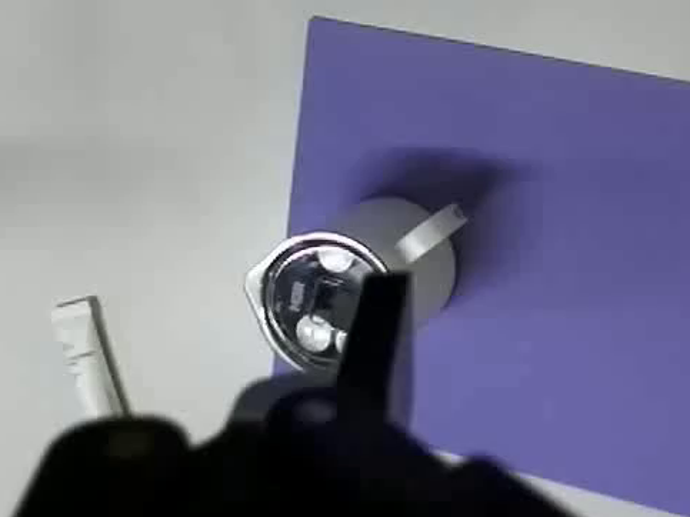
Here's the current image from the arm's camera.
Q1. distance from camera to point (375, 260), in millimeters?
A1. 556

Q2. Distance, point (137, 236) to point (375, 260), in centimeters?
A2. 23.1

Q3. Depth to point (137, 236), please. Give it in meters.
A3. 0.729

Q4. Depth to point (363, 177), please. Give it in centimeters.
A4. 65.2

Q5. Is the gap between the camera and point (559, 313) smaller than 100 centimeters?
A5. Yes.

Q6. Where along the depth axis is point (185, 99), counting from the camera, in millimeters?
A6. 689

